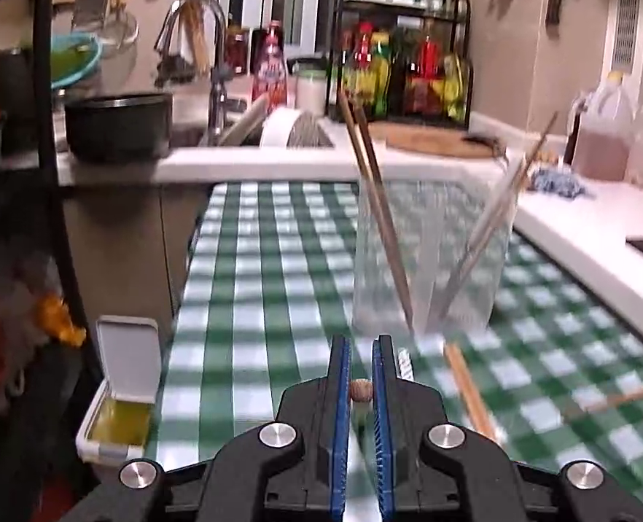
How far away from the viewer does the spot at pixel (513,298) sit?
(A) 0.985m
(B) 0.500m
(B)
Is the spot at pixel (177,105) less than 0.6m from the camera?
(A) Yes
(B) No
(B)
